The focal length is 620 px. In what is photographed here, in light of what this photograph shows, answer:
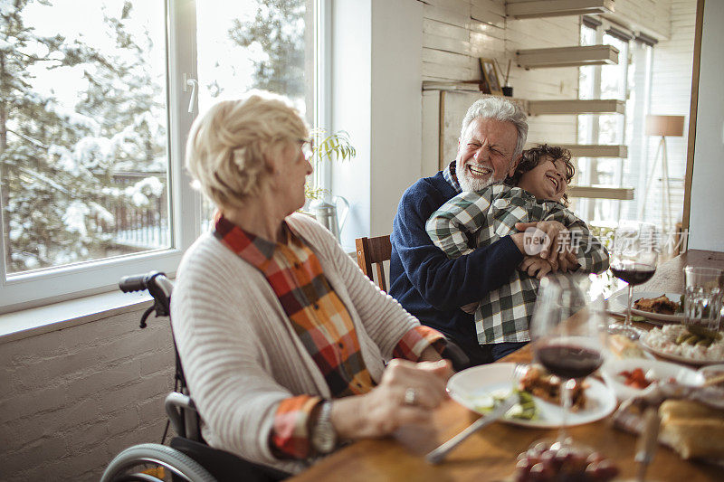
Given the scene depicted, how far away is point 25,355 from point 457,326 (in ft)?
4.39

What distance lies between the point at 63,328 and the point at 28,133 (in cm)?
69

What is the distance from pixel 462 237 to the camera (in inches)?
74.5

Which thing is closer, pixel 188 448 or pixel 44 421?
pixel 188 448

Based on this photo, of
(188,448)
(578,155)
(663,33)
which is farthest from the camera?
(663,33)

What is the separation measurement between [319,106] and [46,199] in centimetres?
169

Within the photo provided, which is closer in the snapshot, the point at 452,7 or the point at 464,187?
the point at 464,187

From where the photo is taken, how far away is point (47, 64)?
2.16 meters

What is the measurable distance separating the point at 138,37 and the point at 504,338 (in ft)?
6.03

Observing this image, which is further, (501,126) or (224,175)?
(501,126)

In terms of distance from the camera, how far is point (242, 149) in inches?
48.6

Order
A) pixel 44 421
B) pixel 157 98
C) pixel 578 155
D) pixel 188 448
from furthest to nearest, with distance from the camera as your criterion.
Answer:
1. pixel 578 155
2. pixel 157 98
3. pixel 44 421
4. pixel 188 448

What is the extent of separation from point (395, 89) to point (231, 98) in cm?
238

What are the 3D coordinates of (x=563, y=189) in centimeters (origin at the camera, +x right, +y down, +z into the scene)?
(71, -18, 217)

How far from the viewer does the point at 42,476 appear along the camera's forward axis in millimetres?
1929

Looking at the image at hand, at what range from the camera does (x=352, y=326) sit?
144 cm

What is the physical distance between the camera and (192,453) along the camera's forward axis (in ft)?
4.09

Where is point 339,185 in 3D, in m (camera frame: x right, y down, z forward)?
(-0.13, -0.32, 3.55)

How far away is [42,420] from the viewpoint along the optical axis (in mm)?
1922

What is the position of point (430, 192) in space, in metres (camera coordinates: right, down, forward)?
(0.23, -0.17, 2.09)

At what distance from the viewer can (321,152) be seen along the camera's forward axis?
11.1ft

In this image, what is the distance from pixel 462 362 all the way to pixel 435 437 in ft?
1.83

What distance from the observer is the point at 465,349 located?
77.4 inches
